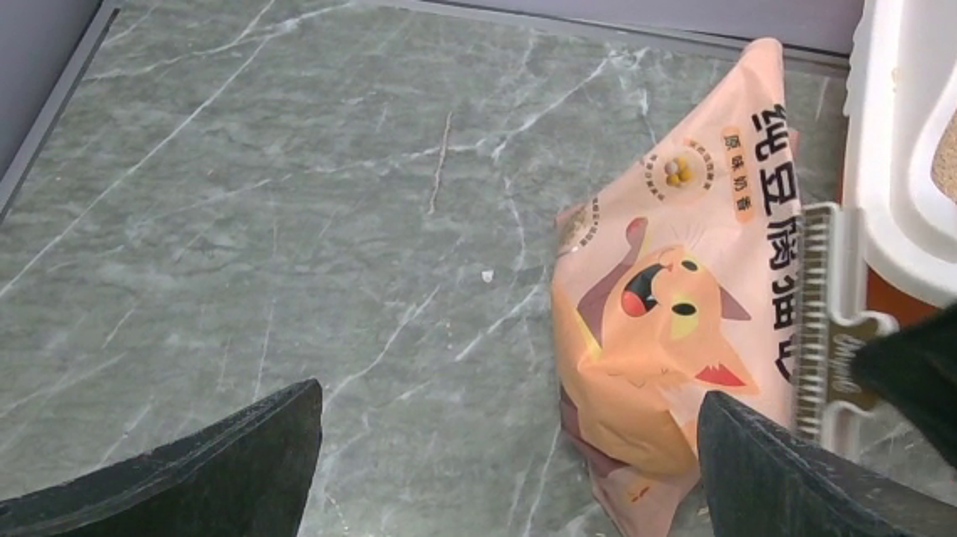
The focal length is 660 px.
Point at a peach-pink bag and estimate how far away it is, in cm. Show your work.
Position in the image: (677, 264)
Edges: (552, 296), (795, 305)
Span in pixels = √((795 - 552)² + (305 - 296)²) = 243 px
Actual span ≈ 13.8 cm
Depth = focal length × actual span / span in pixels = 660 × 13.8 / 243 = 37.5 cm
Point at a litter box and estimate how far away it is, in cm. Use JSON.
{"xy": [952, 26], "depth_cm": 41.8}
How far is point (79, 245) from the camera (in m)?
0.432
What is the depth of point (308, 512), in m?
0.374
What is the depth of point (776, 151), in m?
0.340
